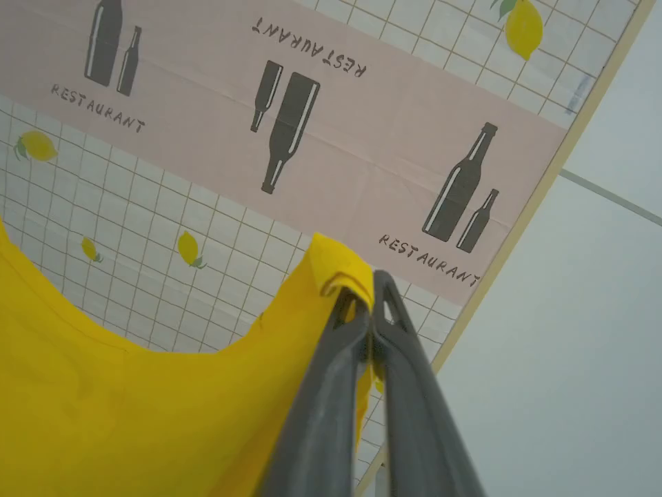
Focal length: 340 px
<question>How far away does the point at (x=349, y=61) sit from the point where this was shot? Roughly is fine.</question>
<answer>Around 475 mm.</answer>
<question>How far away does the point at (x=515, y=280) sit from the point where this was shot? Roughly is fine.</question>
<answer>Around 683 mm.</answer>
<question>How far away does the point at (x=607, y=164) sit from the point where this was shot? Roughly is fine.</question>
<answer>Around 596 mm.</answer>
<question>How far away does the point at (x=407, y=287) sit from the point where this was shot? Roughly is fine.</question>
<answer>Around 546 mm.</answer>
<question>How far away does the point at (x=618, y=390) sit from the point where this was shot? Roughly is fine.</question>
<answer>Around 700 mm.</answer>
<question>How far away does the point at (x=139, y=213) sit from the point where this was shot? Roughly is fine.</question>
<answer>Around 601 mm.</answer>
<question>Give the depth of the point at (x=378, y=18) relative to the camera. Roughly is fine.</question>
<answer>Around 454 mm.</answer>
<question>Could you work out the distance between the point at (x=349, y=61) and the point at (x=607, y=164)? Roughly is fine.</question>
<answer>Around 522 mm.</answer>
